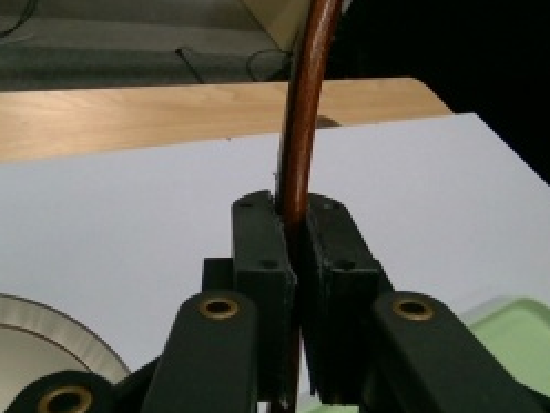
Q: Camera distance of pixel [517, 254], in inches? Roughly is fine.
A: The camera is 20in from pixel [517, 254].
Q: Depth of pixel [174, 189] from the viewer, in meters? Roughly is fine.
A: Roughly 0.37m from the viewpoint.
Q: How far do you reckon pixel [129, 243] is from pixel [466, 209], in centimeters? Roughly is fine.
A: About 35cm.
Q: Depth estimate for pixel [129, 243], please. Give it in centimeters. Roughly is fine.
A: It's about 32cm away.
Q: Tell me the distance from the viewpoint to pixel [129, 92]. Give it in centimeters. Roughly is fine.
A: I'd say 46cm.
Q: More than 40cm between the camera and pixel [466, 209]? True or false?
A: true
